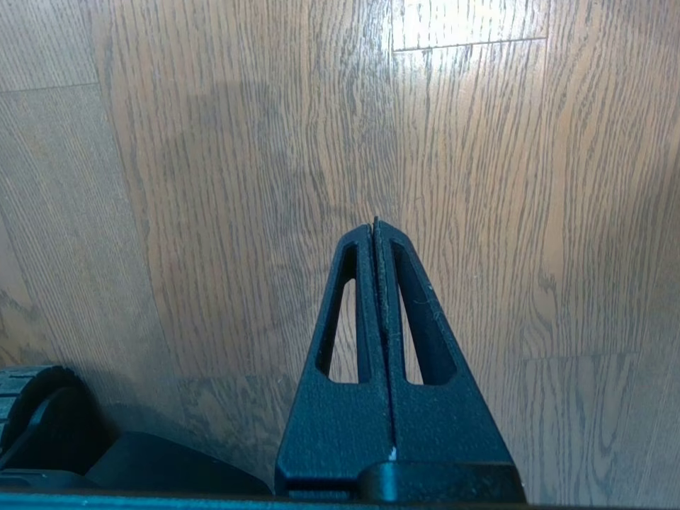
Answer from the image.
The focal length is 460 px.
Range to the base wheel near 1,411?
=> Roughly 38.4 cm.
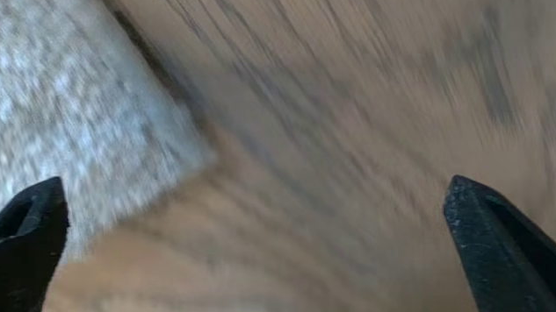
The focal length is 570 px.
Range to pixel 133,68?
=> Roughly 16.2 cm.
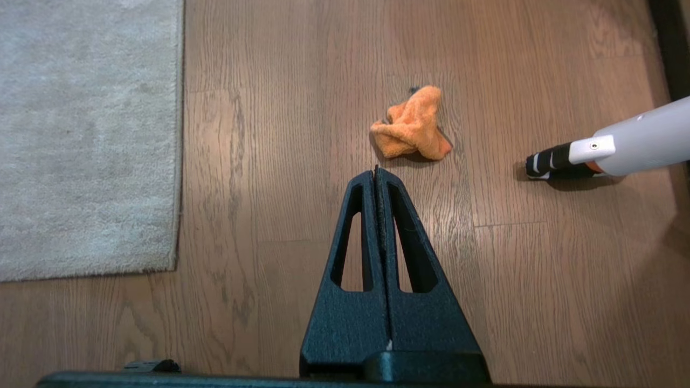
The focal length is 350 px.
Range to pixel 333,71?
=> Roughly 65.7 cm.
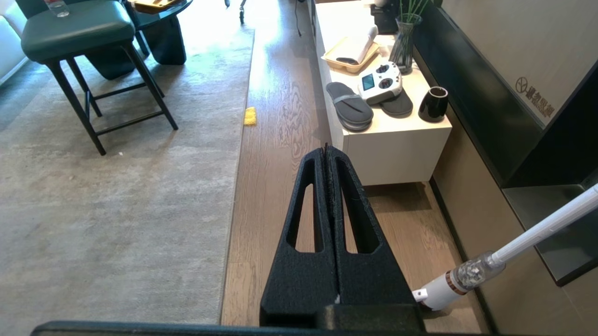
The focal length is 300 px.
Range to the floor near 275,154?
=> Roughly 154.0 cm.
